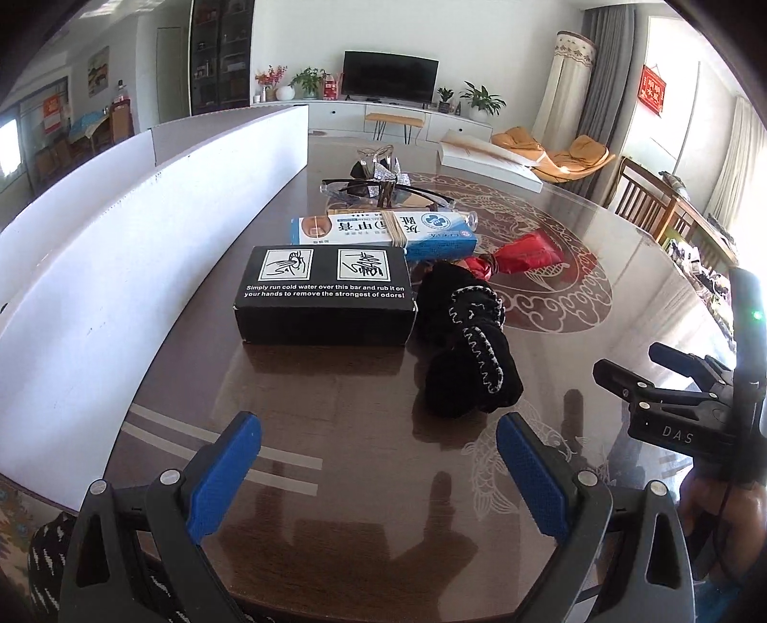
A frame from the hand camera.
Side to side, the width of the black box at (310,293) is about 6.3 centimetres.
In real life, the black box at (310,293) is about 10.0 centimetres long.
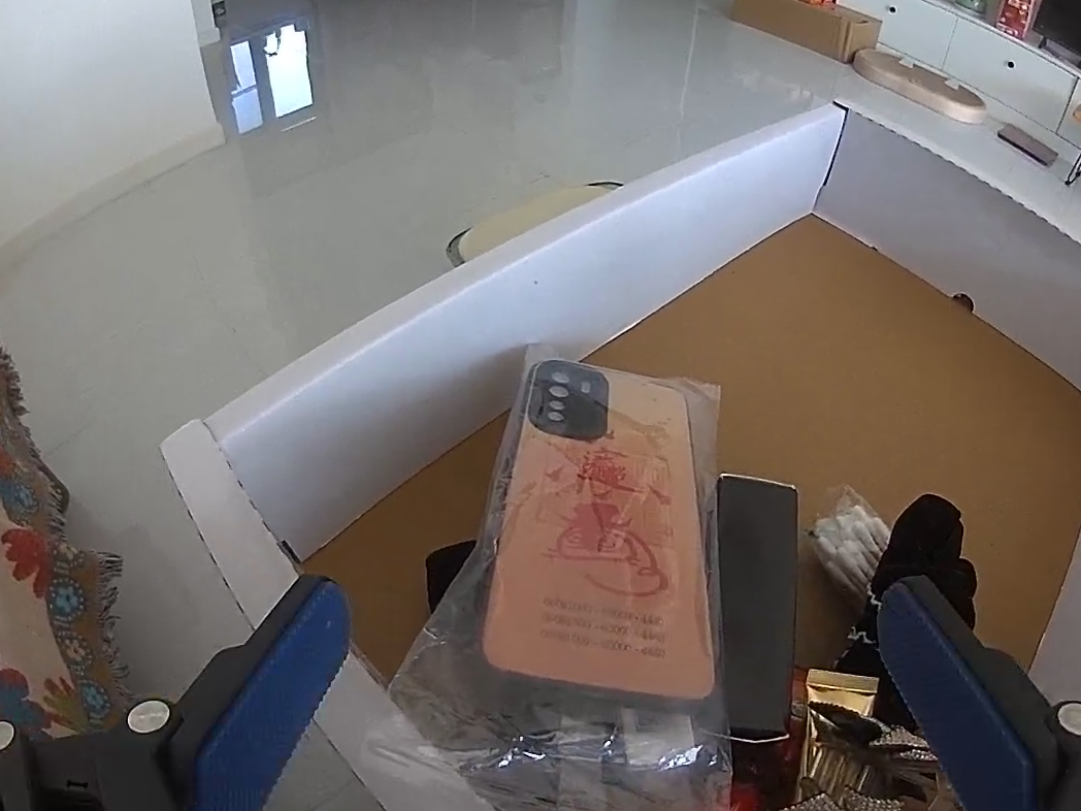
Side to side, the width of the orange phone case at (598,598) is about 6.9 centimetres.
